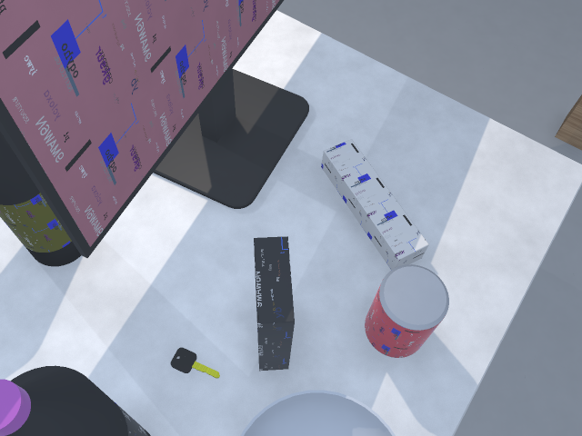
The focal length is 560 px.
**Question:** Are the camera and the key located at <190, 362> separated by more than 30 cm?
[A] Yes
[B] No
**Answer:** A

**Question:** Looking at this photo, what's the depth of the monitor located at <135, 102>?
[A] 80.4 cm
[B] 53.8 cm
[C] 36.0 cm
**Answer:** B

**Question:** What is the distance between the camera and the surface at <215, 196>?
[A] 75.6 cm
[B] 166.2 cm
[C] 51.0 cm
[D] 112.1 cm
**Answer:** A

